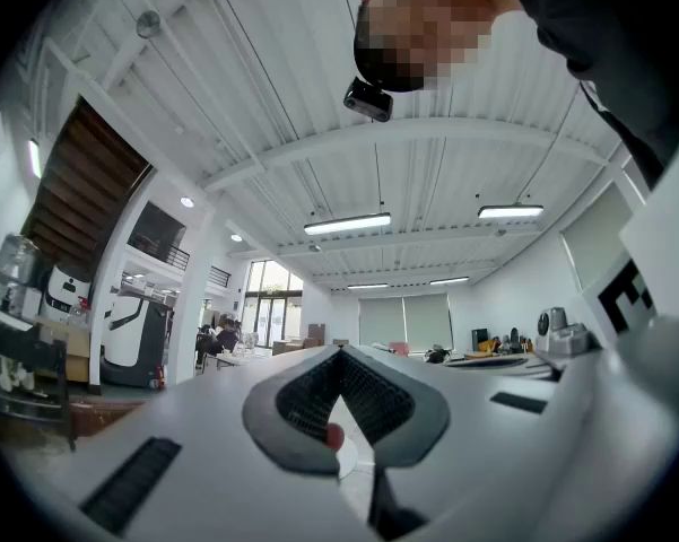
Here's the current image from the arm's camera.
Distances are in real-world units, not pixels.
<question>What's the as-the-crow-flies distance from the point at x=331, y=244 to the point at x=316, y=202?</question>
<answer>99.7 centimeters</answer>
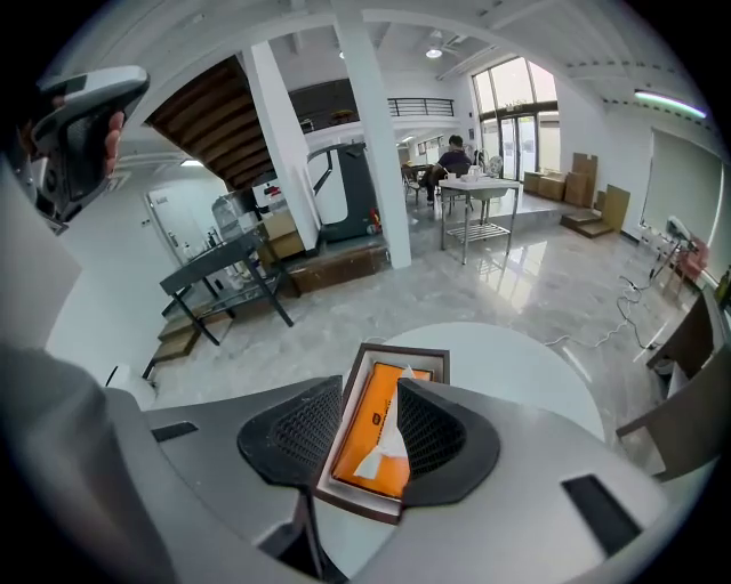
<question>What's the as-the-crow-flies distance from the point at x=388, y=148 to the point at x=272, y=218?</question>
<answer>128.2 centimeters</answer>
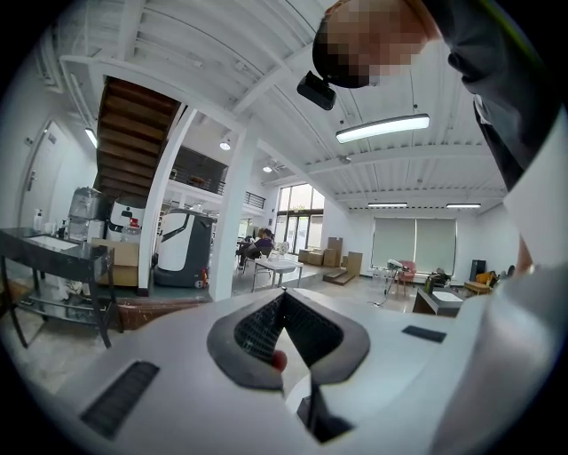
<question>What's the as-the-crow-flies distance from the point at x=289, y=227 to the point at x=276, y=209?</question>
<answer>111.8 centimeters</answer>
